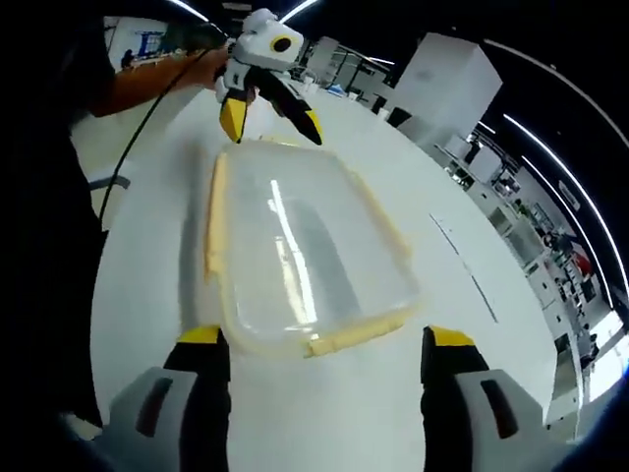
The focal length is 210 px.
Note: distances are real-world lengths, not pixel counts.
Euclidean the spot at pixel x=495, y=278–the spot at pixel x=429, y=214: 264 mm
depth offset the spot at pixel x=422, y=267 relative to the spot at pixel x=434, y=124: -2005 mm
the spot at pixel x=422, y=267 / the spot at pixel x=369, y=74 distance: 6050 mm
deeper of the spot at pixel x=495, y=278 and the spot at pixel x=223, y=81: the spot at pixel x=495, y=278
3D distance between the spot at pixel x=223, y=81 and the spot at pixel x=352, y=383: 328 mm
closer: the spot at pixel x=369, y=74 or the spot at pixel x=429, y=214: the spot at pixel x=429, y=214
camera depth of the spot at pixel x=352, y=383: 149 mm
